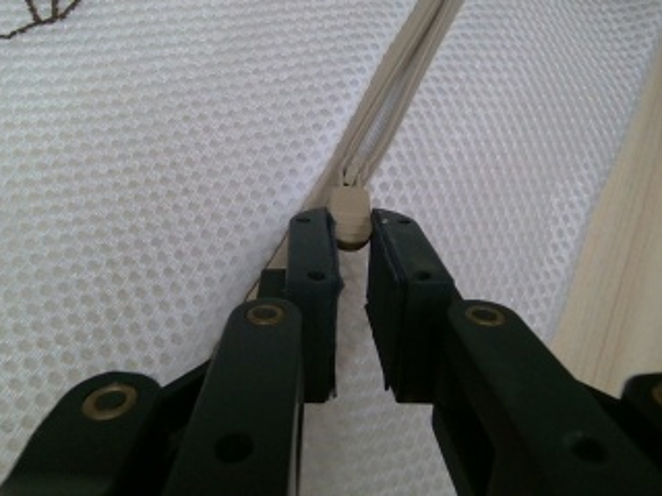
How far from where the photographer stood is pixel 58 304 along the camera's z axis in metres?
0.118

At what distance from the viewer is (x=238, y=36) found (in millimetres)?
145

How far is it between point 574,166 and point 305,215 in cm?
10.9

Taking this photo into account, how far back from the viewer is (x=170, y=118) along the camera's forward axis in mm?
135

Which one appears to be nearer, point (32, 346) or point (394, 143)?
point (32, 346)

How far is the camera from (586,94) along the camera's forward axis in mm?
166

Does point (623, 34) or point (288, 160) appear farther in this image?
point (623, 34)

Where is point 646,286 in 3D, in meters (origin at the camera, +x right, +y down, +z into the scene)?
(0.106, 0.013, 0.153)

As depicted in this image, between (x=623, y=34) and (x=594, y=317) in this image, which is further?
(x=623, y=34)

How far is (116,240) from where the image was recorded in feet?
0.406

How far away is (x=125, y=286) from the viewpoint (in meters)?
0.122

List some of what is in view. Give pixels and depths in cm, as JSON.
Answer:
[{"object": "beige zipper slider", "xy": [348, 211], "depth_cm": 10.9}]

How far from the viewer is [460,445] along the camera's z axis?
0.068m

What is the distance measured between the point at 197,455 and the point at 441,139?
129 mm

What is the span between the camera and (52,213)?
0.122m

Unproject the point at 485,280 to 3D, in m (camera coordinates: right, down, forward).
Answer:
(0.048, 0.010, 0.142)

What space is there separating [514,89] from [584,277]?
0.070 m

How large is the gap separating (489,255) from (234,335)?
0.102m
